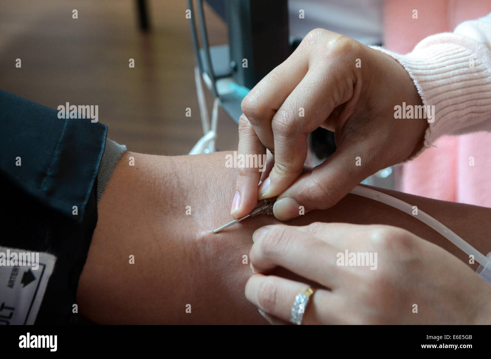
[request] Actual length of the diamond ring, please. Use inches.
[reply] 0.8
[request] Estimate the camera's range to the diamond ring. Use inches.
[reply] 12.7
